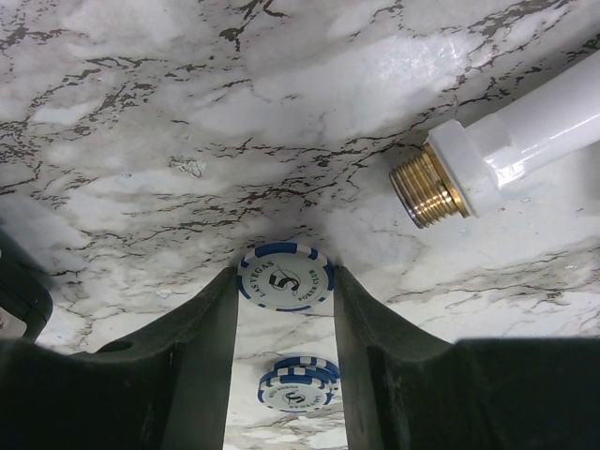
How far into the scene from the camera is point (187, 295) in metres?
0.161

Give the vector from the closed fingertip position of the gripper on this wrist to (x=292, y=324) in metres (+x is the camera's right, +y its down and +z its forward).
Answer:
(0.001, 0.027, 0.026)

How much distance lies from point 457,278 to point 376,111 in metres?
0.085

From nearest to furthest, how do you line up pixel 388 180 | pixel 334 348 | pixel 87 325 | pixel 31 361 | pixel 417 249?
1. pixel 31 361
2. pixel 334 348
3. pixel 388 180
4. pixel 417 249
5. pixel 87 325

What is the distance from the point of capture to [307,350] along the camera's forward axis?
190mm

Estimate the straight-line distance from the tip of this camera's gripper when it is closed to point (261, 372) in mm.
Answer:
86

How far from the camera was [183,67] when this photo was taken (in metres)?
0.097

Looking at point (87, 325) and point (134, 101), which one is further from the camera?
point (87, 325)

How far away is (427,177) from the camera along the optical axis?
0.096 metres

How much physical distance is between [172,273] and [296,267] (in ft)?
0.171

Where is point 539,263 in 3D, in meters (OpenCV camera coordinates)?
(0.096, 0.015, 0.147)

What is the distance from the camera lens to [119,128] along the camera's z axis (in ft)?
0.356

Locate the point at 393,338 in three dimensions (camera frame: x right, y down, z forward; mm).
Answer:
(19, 23, 77)

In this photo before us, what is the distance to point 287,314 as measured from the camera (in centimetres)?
16.9

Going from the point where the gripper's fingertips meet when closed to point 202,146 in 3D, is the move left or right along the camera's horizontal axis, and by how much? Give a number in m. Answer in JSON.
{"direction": "left", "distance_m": 0.025}

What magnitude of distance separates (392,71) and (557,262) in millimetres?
108

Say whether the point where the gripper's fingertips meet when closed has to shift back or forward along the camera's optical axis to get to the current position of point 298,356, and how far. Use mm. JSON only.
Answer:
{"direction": "forward", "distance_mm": 46}

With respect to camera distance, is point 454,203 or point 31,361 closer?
point 31,361

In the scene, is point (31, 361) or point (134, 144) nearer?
point (31, 361)

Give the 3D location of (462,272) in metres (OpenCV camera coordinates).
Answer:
(0.066, 0.019, 0.150)

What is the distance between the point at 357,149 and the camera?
0.113 meters

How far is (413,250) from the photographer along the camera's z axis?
0.466 feet

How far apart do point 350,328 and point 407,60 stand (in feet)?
0.228

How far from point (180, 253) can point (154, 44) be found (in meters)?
0.077

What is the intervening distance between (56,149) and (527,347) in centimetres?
13.1

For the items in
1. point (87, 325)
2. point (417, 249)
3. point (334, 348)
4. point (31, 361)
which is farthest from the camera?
point (87, 325)

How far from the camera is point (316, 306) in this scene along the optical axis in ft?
0.536
